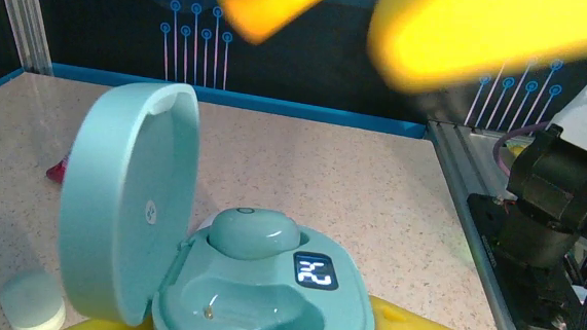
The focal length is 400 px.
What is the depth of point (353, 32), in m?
0.635
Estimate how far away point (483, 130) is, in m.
0.677
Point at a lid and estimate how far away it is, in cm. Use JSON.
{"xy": [131, 202], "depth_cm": 6.8}
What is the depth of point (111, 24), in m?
0.702
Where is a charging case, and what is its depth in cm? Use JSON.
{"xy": [264, 324], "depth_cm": 6.9}
